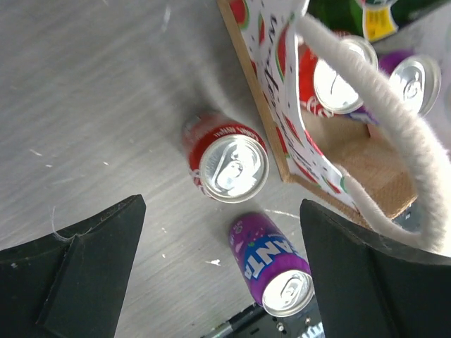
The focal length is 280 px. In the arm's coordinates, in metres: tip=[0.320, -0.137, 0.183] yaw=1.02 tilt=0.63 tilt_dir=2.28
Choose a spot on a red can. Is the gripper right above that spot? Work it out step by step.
Red can: pixel (309, 100)
Spot straight below the gripper: (204, 170)
Offset right in the image ≈ 0.082 m
Offset up in the image ≈ 0.052 m
Image right, in the arm's axes = (cos(yaw), sin(yaw)) = (cos(1.02), sin(1.02)) = (0.523, 0.852)
Image up, in the arm's axes = (-sin(yaw), cos(yaw)) = (-0.852, 0.523)
Move = offset right · image right + offset up · image up = 0.082 · (0.523, 0.852) + 0.052 · (-0.852, 0.523) = (-0.001, 0.097) m
Goal = tip + move = (0.320, -0.137) + (-0.001, 0.097) = (0.319, -0.040) m
Length of the move = √((-0.001)² + 0.097²) = 0.097 m
Lined up (within 0.02 m)? 0.097 ≥ 0.02, so no
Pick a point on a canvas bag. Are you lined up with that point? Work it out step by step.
Canvas bag: pixel (309, 142)
Spot straight below the gripper: (204, 170)
Offset right in the image ≈ 0.067 m
Offset up in the image ≈ 0.025 m
Image right, in the arm's axes = (cos(yaw), sin(yaw)) = (cos(1.02), sin(1.02)) = (0.523, 0.852)
Image up, in the arm's axes = (-sin(yaw), cos(yaw)) = (-0.852, 0.523)
Move = offset right · image right + offset up · image up = 0.067 · (0.523, 0.852) + 0.025 · (-0.852, 0.523) = (0.014, 0.070) m
Goal = tip + move = (0.320, -0.137) + (0.014, 0.070) = (0.334, -0.067) m
Length of the move = √(0.014² + 0.070²) = 0.071 m
Lined up (within 0.02 m)? 0.071 ≥ 0.02, so no
